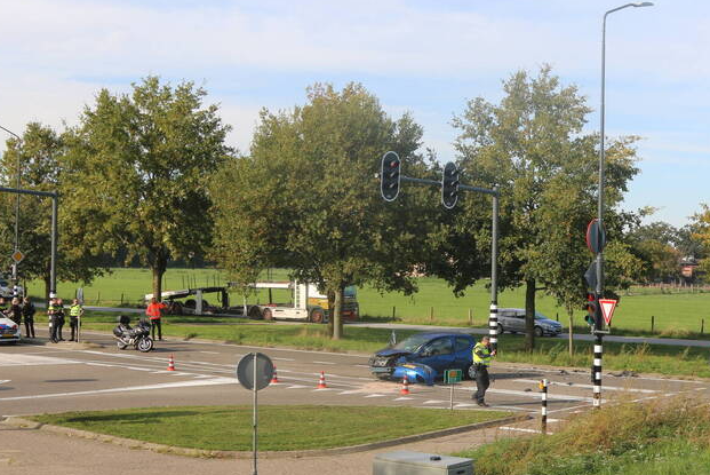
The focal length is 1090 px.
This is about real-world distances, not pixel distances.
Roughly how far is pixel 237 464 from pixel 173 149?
37.5 m

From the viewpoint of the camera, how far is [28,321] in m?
42.8

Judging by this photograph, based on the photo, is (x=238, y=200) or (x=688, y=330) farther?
(x=688, y=330)

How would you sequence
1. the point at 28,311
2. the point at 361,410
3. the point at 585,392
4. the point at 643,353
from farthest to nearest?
the point at 28,311 → the point at 643,353 → the point at 585,392 → the point at 361,410

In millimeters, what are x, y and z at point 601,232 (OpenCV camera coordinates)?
(5281, -98, 23125)

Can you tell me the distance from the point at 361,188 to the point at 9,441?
23.6 metres

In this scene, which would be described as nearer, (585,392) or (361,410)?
(361,410)

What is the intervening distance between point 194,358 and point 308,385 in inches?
340

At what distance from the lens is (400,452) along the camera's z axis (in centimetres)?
1024

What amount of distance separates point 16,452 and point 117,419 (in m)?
3.35

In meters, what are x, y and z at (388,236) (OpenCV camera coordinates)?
(1.27, -0.04, 41.57)

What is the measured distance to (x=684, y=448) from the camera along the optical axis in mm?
15475

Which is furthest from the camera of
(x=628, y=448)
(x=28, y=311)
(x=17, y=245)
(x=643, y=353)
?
(x=17, y=245)

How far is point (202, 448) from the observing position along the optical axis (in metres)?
17.7

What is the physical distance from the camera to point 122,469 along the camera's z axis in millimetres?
16206

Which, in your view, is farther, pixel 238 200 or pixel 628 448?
pixel 238 200

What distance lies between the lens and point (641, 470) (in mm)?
14197

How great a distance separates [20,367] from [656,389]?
18.3 metres

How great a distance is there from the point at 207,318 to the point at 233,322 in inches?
166

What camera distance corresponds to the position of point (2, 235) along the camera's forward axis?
6086cm

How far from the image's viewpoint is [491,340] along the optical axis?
103 ft

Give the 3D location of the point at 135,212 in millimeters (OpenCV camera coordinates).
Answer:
(-10457, -1199, 52196)

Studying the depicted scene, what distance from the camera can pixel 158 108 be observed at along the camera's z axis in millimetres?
54187
